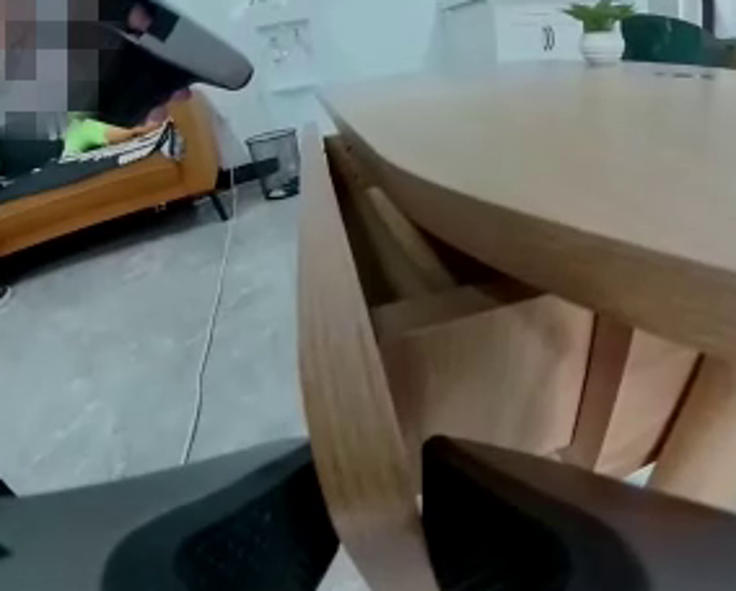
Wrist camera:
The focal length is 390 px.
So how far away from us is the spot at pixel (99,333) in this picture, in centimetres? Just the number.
92.4
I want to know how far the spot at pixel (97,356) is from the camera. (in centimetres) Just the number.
83.5
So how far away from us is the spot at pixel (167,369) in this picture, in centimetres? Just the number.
77.1
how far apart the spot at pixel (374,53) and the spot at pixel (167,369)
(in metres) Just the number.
1.871
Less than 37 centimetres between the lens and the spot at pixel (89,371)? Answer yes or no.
No
